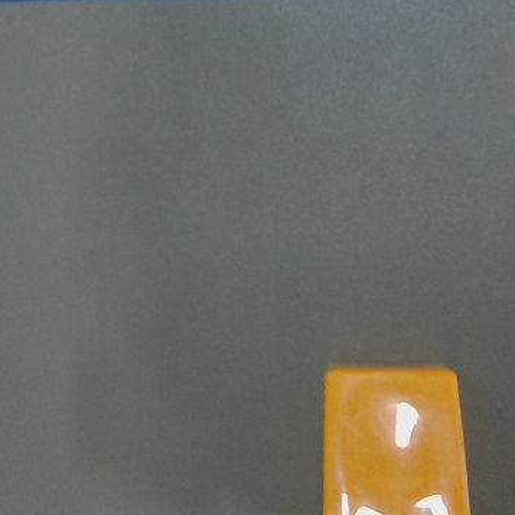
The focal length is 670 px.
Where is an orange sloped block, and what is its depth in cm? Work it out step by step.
Pixel: (397, 494)
Endpoints: (323, 469), (465, 469)
Size in the image = 465 - 323 = 142 px
Real size ≈ 2.9 cm
Distance from the camera = focal length · real size / size in the image = 670 · 2.9 / 142 = 13.7 cm
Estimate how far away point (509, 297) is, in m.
0.179
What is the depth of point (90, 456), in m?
0.178
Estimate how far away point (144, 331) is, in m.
0.181
